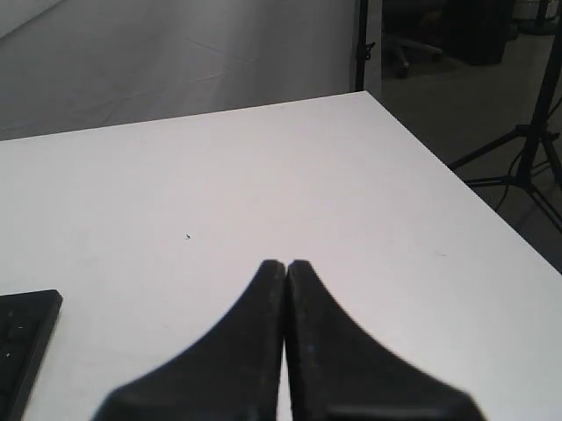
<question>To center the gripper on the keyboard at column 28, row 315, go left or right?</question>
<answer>left</answer>
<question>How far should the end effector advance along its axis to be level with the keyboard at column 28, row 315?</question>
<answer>0.185 m</answer>
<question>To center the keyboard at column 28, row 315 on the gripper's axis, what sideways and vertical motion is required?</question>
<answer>left by 0.194 m; down by 0.133 m</answer>
